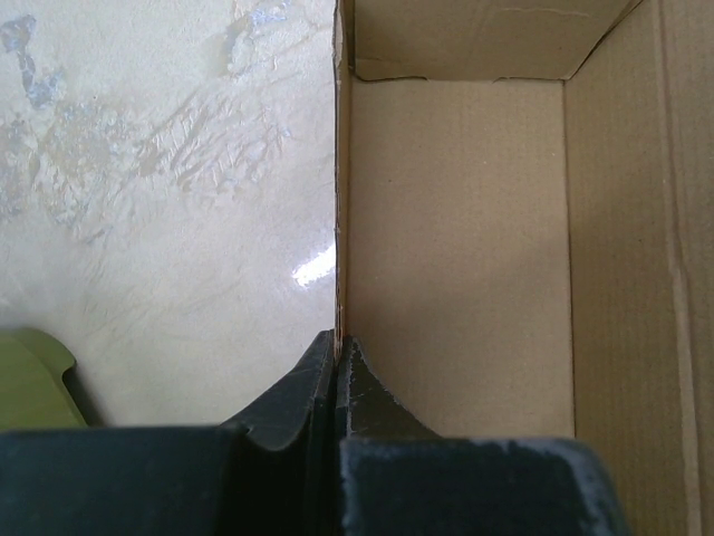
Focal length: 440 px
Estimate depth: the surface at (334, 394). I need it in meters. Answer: It's roughly 0.09 m from the lens.
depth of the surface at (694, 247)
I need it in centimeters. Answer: It's about 12 cm away.
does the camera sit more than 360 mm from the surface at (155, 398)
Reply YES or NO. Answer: NO.
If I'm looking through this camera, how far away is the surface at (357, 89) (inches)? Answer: Approximately 7 in.
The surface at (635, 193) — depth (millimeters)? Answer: 139 mm.
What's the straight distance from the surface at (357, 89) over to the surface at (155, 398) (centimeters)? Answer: It comes to 22 cm.
